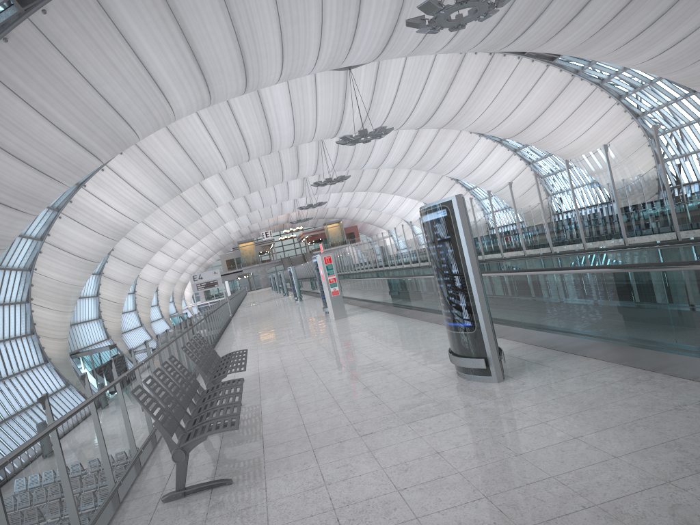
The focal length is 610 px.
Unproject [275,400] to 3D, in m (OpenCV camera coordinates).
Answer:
(-0.93, 1.72, 7.55)

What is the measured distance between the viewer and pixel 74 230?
4161 cm

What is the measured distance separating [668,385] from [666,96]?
4503 cm

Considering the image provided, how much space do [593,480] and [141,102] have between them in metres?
27.1

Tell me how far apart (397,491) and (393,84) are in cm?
4265

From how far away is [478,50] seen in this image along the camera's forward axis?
35.6 meters

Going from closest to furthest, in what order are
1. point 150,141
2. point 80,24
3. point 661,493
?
point 661,493, point 80,24, point 150,141

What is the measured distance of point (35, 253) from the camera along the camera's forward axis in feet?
132

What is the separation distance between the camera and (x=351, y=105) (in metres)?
45.0

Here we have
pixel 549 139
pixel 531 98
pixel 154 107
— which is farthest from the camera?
pixel 549 139

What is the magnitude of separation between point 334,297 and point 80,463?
12.2 metres

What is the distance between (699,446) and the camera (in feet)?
11.4

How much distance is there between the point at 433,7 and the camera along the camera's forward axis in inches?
814

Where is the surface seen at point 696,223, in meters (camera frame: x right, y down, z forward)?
(3.71, -0.41, 6.50)

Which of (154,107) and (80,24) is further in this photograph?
(154,107)

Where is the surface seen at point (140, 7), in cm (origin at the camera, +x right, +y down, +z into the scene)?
(-786, -955, 2273)

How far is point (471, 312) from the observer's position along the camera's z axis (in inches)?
237

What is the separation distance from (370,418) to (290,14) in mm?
23774

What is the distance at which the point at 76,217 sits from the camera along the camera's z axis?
4100 centimetres

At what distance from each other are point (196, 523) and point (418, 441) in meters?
1.72

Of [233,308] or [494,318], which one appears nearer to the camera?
[494,318]

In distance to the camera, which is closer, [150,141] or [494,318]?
[494,318]

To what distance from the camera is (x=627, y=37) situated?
32561mm
